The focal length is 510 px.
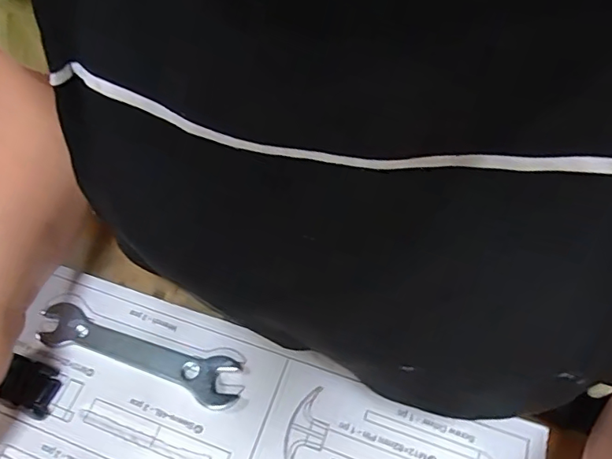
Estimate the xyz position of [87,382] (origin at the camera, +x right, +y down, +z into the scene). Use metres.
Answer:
(-0.151, 0.105, 0.334)

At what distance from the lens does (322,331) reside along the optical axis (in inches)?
8.61

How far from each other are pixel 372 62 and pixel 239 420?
0.806 feet

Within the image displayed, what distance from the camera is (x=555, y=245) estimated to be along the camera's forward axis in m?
0.17

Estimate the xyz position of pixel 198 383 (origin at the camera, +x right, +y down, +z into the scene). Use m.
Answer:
(-0.072, 0.102, 0.328)

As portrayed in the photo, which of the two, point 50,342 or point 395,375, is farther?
point 50,342

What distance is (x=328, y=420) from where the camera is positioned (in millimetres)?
323

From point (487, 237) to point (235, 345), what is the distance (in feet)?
0.72

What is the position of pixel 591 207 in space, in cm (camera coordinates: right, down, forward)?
(8.5, -0.6, 16.1)

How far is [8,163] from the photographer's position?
0.30 metres

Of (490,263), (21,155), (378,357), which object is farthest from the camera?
(21,155)

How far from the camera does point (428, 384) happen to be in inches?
8.75

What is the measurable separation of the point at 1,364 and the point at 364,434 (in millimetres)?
223

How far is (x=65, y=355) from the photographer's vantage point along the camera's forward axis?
1.123 ft

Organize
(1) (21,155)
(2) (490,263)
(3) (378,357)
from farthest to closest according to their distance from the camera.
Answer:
(1) (21,155)
(3) (378,357)
(2) (490,263)

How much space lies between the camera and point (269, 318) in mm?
227

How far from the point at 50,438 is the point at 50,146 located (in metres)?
0.19

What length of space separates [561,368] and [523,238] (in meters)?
0.06

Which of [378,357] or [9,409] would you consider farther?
[9,409]

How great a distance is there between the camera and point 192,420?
321mm

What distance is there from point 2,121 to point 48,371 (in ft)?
0.55

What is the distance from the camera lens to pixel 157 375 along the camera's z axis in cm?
33.0
